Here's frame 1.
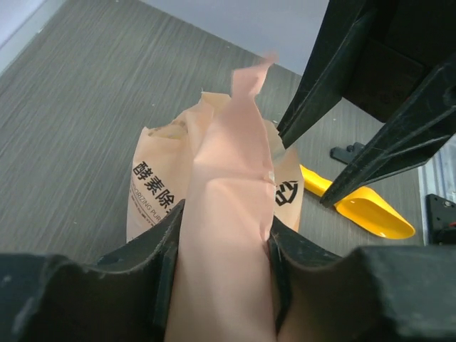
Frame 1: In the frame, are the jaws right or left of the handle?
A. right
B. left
B

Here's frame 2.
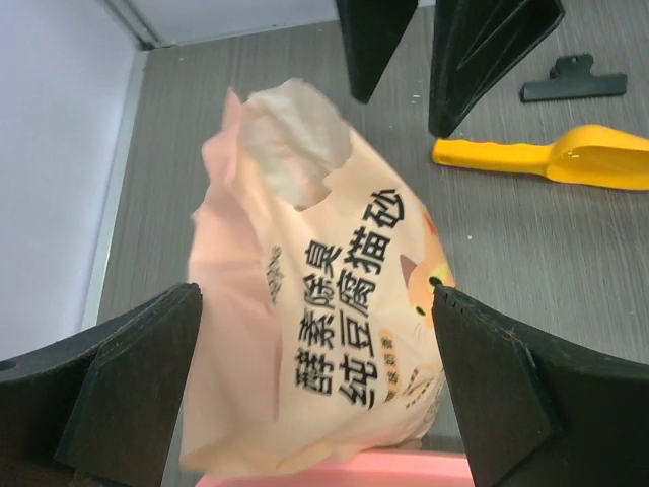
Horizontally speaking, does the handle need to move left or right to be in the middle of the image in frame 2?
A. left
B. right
A

